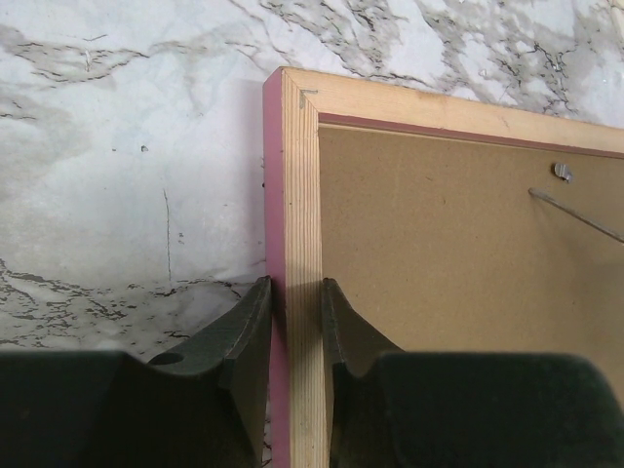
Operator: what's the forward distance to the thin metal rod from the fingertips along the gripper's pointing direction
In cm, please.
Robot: 7.6
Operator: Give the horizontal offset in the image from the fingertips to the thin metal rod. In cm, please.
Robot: right by 13.0
